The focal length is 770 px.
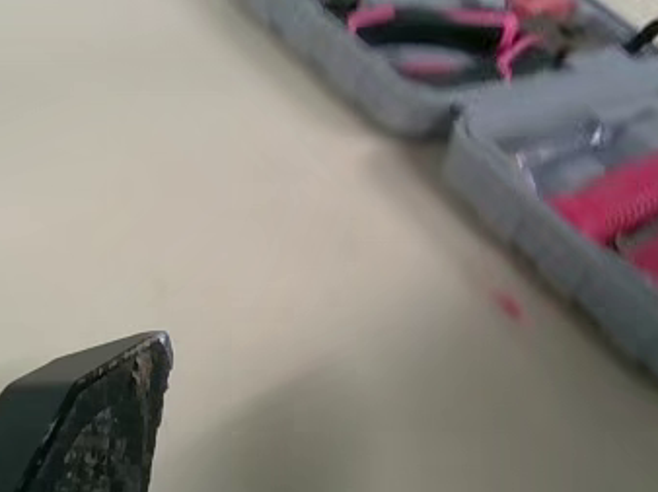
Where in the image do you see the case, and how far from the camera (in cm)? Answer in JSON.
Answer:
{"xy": [571, 102], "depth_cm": 29.1}

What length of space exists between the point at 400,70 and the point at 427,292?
3.49 inches

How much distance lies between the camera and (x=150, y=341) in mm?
100

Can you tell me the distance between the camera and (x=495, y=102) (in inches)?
10.31

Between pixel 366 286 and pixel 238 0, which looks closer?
pixel 366 286

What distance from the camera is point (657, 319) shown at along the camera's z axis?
0.645 ft

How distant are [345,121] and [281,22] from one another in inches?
1.87

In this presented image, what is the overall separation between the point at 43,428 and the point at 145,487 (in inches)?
1.06

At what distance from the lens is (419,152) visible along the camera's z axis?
0.252m

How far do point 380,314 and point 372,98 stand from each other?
84 mm

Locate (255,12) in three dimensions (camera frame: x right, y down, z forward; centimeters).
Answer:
(-2.5, -8.2, 27.6)

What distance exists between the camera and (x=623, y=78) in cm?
32.7

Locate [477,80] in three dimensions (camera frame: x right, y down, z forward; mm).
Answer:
(54, -59, 276)

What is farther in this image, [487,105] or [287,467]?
[487,105]

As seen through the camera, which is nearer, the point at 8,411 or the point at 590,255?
the point at 8,411

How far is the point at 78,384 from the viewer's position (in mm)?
75

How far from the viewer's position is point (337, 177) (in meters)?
0.225

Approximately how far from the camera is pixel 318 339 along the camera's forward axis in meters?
0.176
